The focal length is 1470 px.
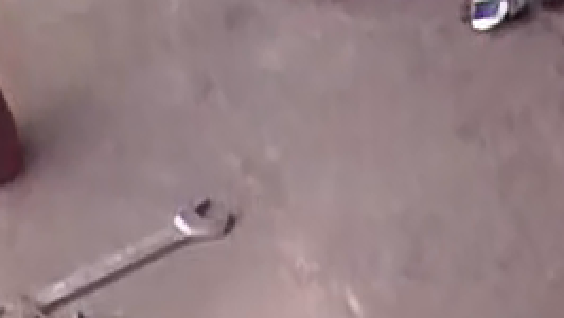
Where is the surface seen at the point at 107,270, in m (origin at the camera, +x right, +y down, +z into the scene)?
(-0.093, 0.059, 0.779)

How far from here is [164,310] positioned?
765 mm

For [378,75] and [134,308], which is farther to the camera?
[378,75]

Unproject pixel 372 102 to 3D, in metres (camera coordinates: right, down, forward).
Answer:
(0.050, -0.032, 0.836)

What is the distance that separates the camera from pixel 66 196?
0.837m

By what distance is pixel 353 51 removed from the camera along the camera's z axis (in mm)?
862

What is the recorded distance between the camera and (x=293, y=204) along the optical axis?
0.802 meters

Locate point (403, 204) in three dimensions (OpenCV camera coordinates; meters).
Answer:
(0.063, 0.024, 0.772)

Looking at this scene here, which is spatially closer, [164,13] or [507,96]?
[507,96]

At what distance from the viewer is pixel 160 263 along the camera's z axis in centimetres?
78.9

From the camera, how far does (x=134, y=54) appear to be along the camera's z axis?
87.8cm

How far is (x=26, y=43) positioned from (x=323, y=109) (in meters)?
0.182

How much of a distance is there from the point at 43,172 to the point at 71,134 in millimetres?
30

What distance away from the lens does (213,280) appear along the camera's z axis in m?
0.779

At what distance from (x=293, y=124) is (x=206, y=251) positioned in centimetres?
9.6

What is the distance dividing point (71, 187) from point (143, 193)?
4.4 centimetres

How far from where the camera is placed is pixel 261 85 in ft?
2.796

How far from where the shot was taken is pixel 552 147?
0.780 meters

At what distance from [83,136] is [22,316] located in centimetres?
13.4

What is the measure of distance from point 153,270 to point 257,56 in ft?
0.502
